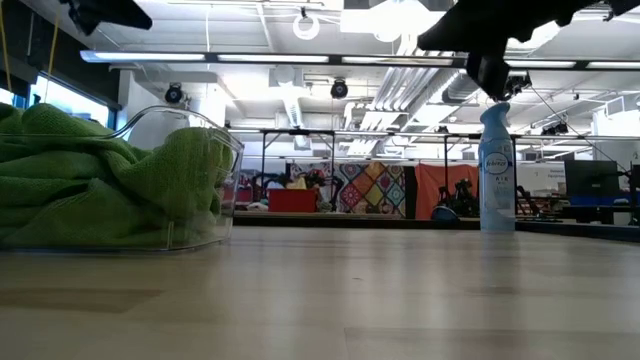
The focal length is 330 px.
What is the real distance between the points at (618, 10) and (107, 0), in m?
0.542
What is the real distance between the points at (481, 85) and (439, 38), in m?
0.109
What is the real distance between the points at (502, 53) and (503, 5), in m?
0.070
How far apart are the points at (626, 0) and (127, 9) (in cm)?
52.6
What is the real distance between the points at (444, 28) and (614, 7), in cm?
18.6
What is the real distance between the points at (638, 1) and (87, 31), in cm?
62.5
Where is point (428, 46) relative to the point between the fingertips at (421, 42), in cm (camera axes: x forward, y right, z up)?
-0.2, 0.6, -0.5
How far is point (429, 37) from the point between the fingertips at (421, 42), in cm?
0.9
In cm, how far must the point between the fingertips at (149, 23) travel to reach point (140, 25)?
1.1
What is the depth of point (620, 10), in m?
0.329
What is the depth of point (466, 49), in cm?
32.0
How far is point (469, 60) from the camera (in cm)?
39.6
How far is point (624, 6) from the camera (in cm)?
32.3
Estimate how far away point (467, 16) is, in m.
0.305
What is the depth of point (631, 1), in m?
0.315
